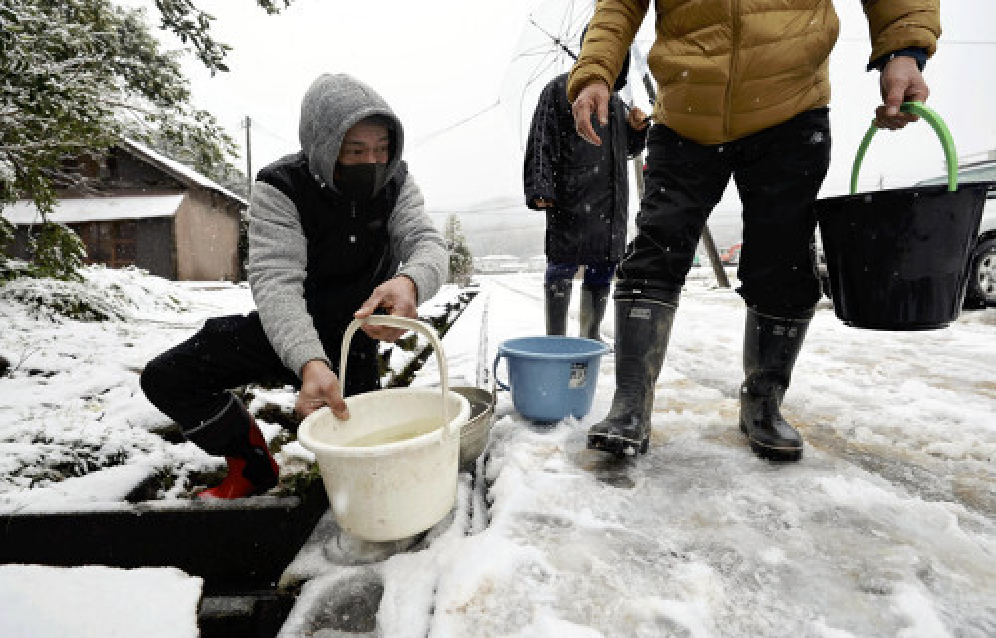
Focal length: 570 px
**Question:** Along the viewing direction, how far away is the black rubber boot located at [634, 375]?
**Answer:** 56.2 in

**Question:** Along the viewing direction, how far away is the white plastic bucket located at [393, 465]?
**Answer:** 39.4 in

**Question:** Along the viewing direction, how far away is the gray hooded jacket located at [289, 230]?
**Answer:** 53.4 in

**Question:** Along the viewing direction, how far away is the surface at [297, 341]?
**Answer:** 47.2 in

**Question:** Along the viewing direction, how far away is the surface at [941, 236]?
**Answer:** 47.2 in

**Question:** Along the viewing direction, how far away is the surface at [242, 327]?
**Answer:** 54.4 in

